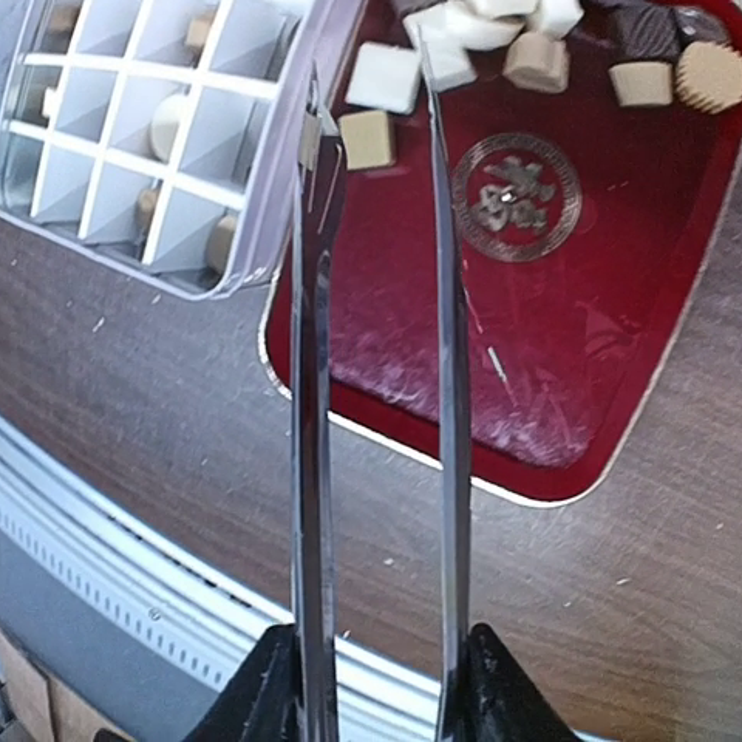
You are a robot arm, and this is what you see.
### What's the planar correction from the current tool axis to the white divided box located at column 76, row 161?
Left by 15.8 cm, then up by 9.3 cm.

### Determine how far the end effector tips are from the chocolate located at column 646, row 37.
22.2 cm.

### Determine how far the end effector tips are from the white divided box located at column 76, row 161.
26.8 cm.

